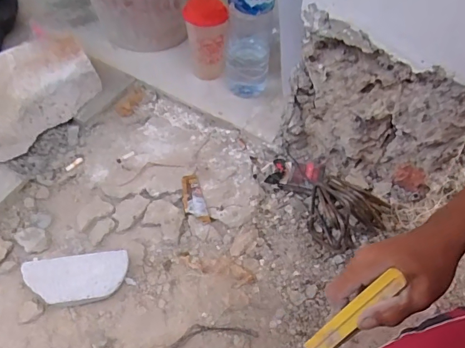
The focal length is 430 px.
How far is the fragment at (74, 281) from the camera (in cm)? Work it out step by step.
Endpoints: (23, 279), (128, 266)
Real size ≈ 17.0 cm
Apparent size = √((128 - 23)² + (279 - 266)²) = 106 px
Distance from the camera = focal length × real size / apparent size = 430 × 17.0 / 106 = 69.0 cm
